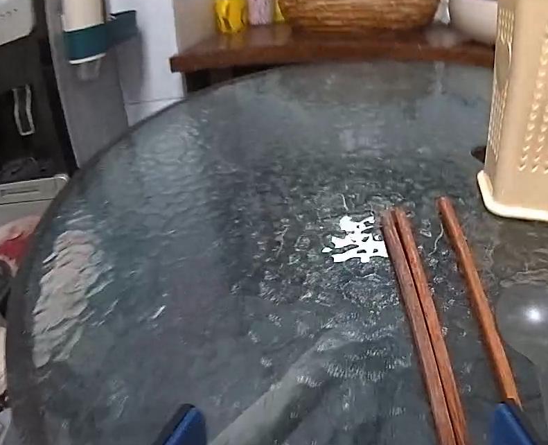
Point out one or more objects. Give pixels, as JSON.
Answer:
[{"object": "round glass table", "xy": [213, 240]}, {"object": "clear spoon", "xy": [531, 324]}, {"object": "water dispenser", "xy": [5, 102]}]

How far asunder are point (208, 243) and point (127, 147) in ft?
0.720

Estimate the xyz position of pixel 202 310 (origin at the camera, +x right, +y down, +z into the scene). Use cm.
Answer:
(-3.8, 4.5, 21.9)

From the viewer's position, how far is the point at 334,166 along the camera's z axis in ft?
1.105

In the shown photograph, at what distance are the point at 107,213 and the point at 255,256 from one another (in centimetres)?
14.2

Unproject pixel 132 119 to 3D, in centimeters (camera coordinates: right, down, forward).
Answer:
(-37.0, -27.2, 104.2)

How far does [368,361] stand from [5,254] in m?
0.516

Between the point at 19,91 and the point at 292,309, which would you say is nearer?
the point at 292,309

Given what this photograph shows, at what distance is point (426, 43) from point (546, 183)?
666 millimetres

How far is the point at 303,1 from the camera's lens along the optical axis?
0.824 metres

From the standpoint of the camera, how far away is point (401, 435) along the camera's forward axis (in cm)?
14.4

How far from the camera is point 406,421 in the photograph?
0.490 feet

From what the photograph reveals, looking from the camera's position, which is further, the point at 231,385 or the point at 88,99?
the point at 88,99

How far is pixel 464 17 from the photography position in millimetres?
776

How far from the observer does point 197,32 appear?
100.1 centimetres

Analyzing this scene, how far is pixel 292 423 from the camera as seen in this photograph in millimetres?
157

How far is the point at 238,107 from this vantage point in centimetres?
49.3

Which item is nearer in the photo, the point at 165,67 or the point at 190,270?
the point at 190,270
